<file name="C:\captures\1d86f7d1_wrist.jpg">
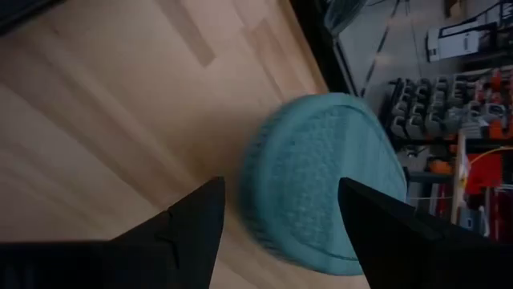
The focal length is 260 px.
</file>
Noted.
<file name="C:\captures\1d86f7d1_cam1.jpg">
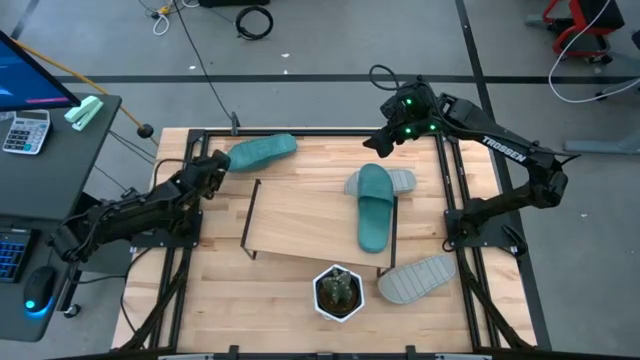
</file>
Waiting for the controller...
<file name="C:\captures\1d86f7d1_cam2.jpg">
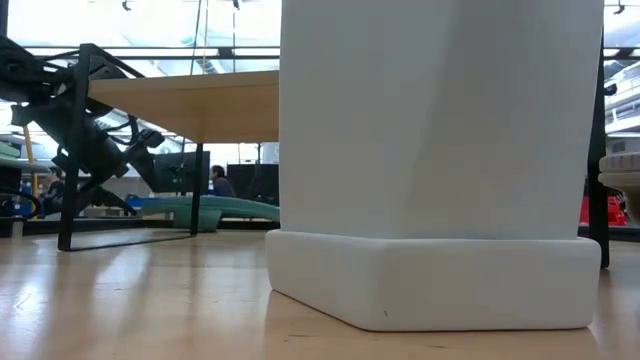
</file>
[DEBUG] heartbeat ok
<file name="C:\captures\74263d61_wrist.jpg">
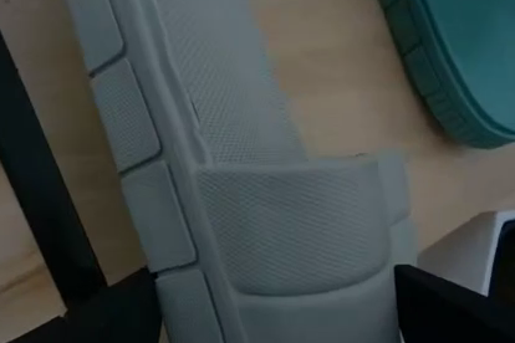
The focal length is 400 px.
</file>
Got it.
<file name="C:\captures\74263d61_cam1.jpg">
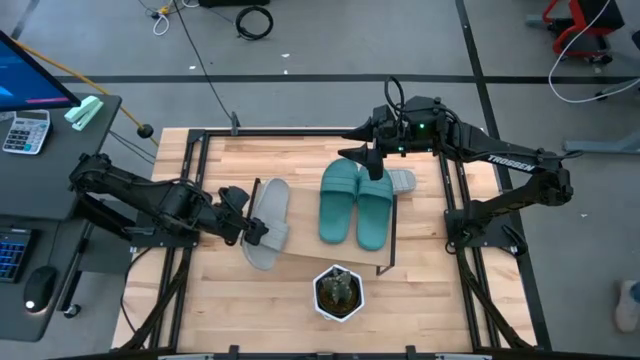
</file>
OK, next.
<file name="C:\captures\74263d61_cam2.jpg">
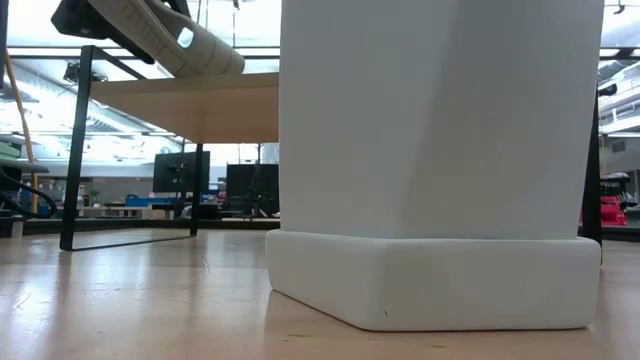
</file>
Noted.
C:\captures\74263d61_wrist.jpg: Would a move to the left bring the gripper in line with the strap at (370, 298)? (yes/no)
no
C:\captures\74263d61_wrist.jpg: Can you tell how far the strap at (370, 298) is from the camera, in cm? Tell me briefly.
8.9 cm from the camera.
